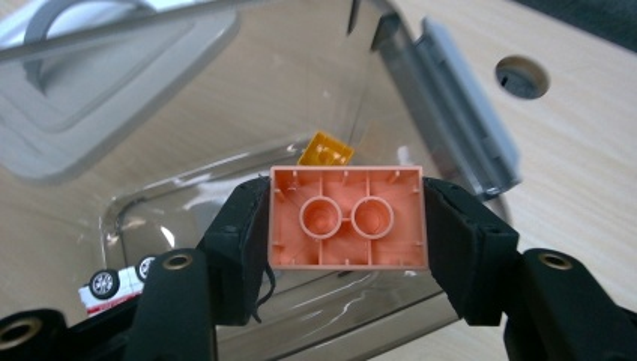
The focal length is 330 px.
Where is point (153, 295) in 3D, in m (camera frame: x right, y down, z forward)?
(-0.028, 0.020, 0.056)

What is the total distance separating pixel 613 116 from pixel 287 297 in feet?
1.048

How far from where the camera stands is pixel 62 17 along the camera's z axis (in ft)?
0.895

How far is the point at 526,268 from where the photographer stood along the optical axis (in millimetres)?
64

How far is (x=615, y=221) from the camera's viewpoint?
9.93 inches

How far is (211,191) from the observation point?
25.6 cm

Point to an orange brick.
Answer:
(323, 151)

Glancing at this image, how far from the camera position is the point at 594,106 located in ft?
0.951

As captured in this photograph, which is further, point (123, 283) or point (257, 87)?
point (257, 87)

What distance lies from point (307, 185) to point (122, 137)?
24.3cm

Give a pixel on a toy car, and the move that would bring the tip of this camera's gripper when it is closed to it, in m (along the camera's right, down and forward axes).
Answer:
(113, 288), offset (-0.128, 0.056, 0.076)

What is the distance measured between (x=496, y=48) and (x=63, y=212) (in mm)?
402

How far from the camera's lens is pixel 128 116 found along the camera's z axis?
271 millimetres

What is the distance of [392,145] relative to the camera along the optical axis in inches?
7.26

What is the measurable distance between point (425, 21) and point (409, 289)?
17.0 centimetres

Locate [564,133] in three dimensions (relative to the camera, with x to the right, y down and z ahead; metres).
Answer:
(0.212, -0.041, 0.280)

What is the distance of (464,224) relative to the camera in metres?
0.073

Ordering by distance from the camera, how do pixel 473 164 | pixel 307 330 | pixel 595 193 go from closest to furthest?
pixel 473 164 → pixel 307 330 → pixel 595 193

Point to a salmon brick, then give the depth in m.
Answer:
(346,218), 0.092 m

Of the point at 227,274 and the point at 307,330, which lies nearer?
the point at 227,274
